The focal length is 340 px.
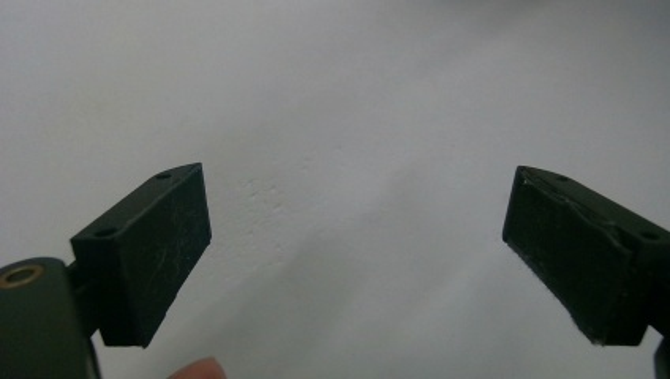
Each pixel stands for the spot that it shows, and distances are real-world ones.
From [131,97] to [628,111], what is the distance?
0.867 feet

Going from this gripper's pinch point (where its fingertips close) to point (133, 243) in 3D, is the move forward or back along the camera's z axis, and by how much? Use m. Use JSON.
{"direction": "back", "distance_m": 0.040}

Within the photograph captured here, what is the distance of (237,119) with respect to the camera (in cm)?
17.0

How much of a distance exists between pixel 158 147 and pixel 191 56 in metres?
0.058

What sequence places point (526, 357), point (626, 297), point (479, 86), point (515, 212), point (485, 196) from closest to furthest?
1. point (626, 297)
2. point (515, 212)
3. point (526, 357)
4. point (485, 196)
5. point (479, 86)

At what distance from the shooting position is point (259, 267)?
141 mm

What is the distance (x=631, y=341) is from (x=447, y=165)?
0.108 m

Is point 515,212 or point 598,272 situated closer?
point 598,272

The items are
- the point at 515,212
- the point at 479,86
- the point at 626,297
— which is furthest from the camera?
the point at 479,86

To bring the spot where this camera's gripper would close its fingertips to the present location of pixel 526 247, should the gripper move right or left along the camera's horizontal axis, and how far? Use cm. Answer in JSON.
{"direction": "right", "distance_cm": 4.6}

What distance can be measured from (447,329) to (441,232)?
4.0 cm

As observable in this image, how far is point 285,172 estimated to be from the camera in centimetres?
15.9

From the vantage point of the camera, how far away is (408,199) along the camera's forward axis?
0.158m

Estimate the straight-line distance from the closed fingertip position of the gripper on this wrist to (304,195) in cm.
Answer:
5.2

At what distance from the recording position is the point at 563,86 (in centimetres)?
19.3

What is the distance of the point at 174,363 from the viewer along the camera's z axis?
0.414 feet

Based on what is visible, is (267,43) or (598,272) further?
(267,43)

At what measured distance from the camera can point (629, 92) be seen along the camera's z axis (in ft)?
0.636

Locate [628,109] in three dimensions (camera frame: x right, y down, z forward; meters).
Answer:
(0.162, -0.044, 0.189)

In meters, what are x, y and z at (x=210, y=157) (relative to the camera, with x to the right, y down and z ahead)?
(-0.058, -0.015, 0.160)

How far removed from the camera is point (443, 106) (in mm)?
181

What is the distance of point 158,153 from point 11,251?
67 millimetres

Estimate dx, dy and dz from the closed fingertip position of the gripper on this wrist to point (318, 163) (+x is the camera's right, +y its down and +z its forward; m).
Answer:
(-0.013, -0.008, 0.055)

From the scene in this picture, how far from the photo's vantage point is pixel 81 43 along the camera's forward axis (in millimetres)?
184

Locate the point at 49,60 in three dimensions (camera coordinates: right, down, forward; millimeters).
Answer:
(-149, -67, 178)

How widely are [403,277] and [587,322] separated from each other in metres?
0.076

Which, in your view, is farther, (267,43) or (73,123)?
(267,43)
